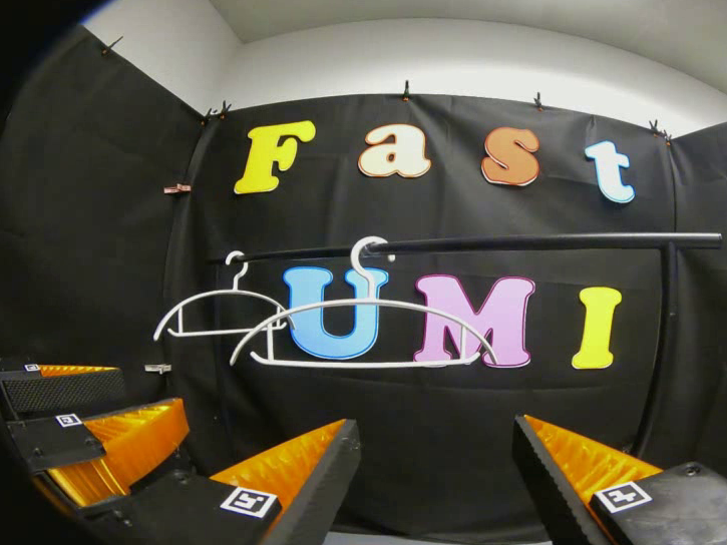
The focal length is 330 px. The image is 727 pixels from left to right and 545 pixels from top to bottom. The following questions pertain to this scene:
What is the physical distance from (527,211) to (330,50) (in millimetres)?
1403

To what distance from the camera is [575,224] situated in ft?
2.787

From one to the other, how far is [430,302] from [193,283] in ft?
2.742

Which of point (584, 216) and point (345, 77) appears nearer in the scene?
point (584, 216)

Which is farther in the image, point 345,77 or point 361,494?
point 345,77

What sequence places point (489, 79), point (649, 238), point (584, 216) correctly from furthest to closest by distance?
point (489, 79), point (584, 216), point (649, 238)

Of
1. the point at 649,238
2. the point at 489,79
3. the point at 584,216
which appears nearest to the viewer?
the point at 649,238

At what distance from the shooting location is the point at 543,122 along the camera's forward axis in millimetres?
921

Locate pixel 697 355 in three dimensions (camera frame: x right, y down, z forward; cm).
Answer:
(107.5, 31.4, 57.4)

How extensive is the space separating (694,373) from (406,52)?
1.964m

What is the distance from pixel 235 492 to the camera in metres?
0.070

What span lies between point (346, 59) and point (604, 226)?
1.442 metres

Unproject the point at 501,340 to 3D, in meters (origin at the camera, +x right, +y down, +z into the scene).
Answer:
(0.397, 0.226, 0.848)

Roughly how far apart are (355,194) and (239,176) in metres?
0.450

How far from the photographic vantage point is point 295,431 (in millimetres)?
966

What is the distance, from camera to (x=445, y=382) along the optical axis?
86.4 cm

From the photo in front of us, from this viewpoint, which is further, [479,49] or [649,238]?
[479,49]

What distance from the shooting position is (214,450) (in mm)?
950

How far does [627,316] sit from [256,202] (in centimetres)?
131.8

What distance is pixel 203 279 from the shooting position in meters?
1.042

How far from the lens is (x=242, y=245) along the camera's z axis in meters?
1.019

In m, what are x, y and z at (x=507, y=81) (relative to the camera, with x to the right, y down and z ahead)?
(0.580, -0.988, 1.079)

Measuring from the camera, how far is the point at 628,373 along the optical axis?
28.98 inches
